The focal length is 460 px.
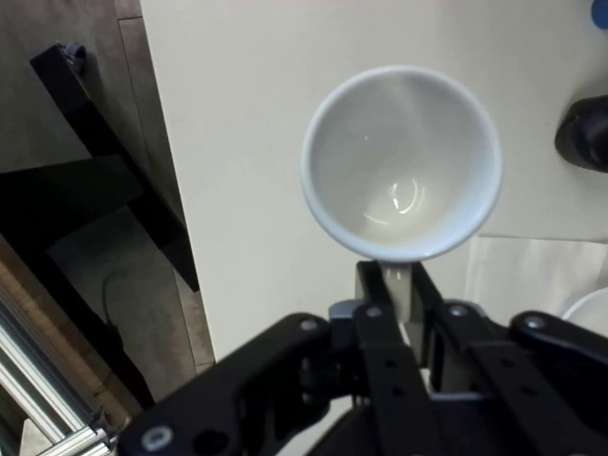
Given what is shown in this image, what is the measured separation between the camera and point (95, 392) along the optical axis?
479mm

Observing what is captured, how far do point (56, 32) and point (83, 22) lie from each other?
0.066 m

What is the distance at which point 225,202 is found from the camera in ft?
1.193

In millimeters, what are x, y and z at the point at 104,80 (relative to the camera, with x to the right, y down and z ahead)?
(-469, -347, 1100)

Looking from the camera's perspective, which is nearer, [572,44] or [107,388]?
[572,44]

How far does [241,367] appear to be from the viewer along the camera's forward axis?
103 millimetres

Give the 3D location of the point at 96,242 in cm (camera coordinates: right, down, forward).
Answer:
(-53.4, 3.8, 120.5)

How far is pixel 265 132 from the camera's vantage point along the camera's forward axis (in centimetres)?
35.4

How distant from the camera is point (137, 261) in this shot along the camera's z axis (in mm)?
1228

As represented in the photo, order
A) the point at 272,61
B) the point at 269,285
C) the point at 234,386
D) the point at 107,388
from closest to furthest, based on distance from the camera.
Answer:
1. the point at 234,386
2. the point at 272,61
3. the point at 269,285
4. the point at 107,388

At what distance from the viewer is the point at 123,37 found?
3.552ft

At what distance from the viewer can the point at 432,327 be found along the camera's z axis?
13.2 cm

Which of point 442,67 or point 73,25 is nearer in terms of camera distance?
point 442,67

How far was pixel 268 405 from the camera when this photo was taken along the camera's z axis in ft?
0.338

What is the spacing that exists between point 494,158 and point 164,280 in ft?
3.926

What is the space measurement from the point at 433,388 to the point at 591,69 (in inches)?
13.48

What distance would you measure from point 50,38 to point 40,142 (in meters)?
0.238

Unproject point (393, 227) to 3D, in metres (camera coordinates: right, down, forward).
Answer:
(0.034, 0.000, 0.175)

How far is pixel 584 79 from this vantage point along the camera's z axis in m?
0.363

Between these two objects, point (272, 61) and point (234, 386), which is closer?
point (234, 386)

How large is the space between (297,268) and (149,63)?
0.904 m

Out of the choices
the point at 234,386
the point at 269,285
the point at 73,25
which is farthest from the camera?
the point at 73,25

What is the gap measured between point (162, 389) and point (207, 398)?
1346 mm
